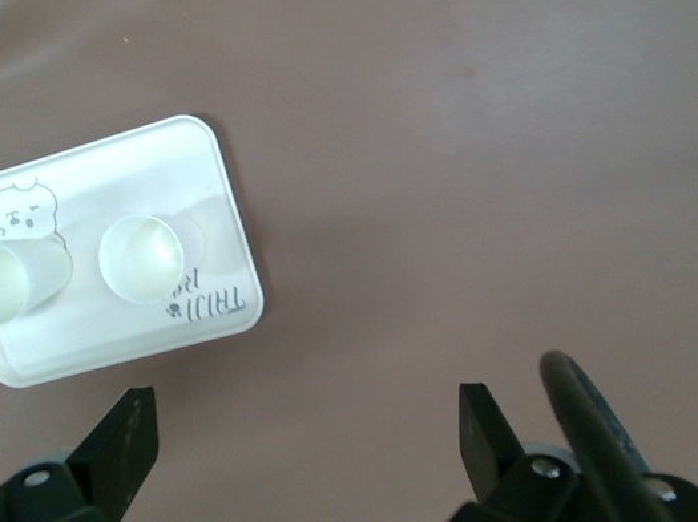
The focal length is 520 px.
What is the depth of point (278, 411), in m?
0.524
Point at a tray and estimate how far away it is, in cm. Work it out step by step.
Location: (156, 169)
Opposite edges: (68, 150), (131, 358)
Span in the image = sqrt((131 - 68)**2 + (358 - 150)**2) = 217 px
Real span ~ 22.3 cm
Depth = focal length * real span / span in the image = 520 * 22.3 / 217 = 53.4 cm
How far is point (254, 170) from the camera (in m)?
0.505
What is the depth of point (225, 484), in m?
0.537
